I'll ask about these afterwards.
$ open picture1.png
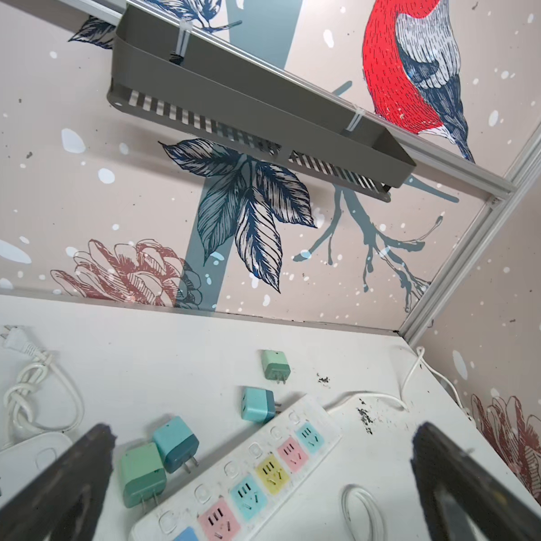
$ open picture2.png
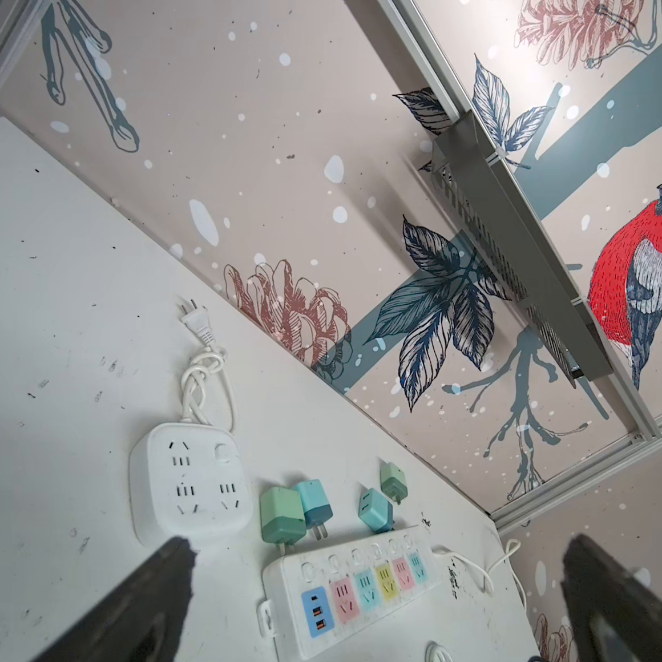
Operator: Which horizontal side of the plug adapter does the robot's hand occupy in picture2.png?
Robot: right
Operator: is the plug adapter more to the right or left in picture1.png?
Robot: left
